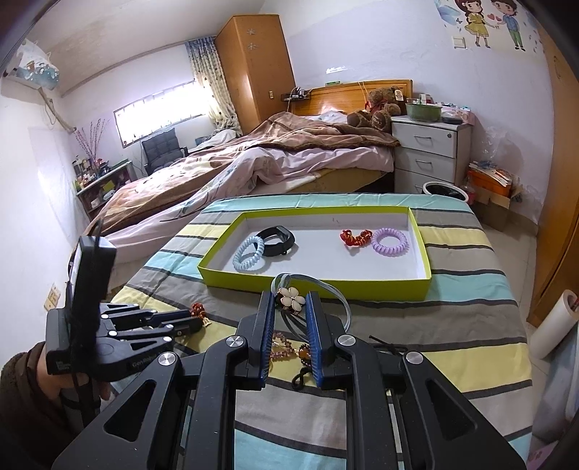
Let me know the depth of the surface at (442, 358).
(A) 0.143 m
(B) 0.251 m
A
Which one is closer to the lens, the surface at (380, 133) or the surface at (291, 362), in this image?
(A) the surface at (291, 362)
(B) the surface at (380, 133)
A
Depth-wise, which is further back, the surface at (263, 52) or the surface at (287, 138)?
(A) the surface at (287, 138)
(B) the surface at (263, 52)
B
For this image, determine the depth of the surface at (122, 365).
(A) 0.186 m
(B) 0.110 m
B
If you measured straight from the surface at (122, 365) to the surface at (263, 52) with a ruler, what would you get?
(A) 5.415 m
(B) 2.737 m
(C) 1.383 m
B
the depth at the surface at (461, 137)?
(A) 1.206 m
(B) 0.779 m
B
